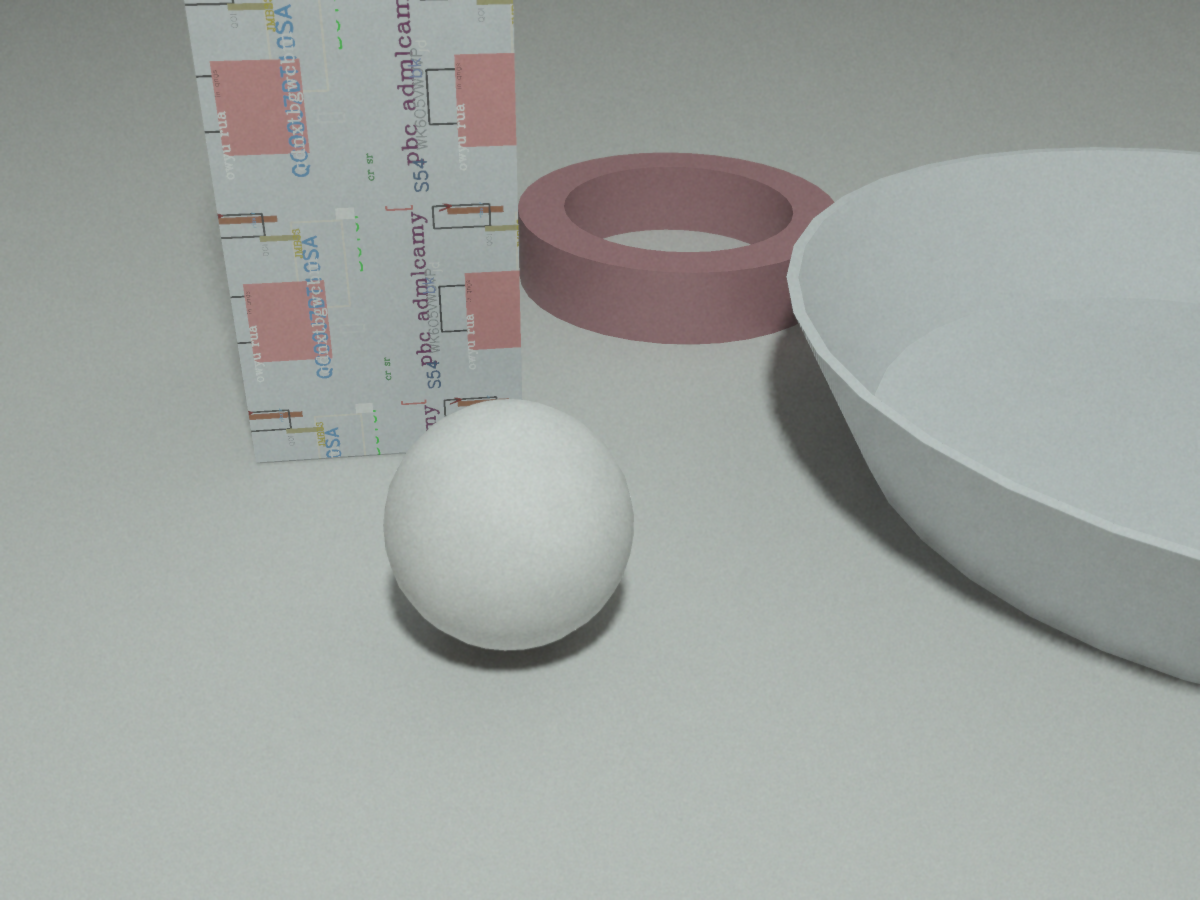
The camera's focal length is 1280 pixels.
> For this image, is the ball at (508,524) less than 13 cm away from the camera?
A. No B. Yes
A.
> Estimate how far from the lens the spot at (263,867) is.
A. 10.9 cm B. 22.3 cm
B.
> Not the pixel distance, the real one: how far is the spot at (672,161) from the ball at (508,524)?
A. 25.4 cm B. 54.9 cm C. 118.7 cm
A.
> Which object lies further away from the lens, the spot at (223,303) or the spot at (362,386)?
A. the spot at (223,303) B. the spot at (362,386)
A.
